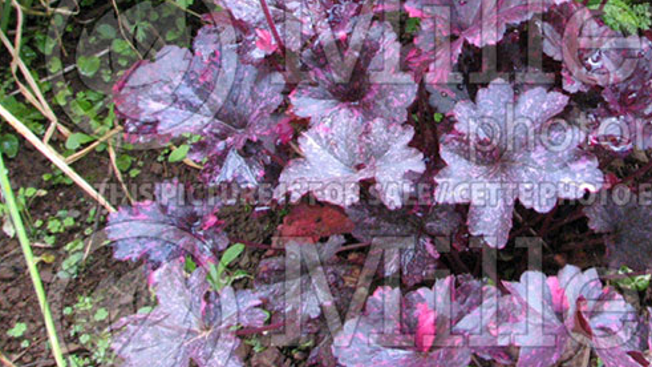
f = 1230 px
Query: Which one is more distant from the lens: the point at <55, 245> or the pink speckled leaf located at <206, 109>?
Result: Of the pair the point at <55, 245> and the pink speckled leaf located at <206, 109>, the one farther out is the point at <55, 245>.
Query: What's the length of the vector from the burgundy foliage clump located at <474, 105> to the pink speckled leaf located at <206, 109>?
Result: The Euclidean distance from the burgundy foliage clump located at <474, 105> to the pink speckled leaf located at <206, 109> measures 13.5 centimetres.
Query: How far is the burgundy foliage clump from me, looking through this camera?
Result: The estimated depth of the burgundy foliage clump from the camera is 59.4 centimetres.
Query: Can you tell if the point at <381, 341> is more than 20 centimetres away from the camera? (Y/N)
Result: Y
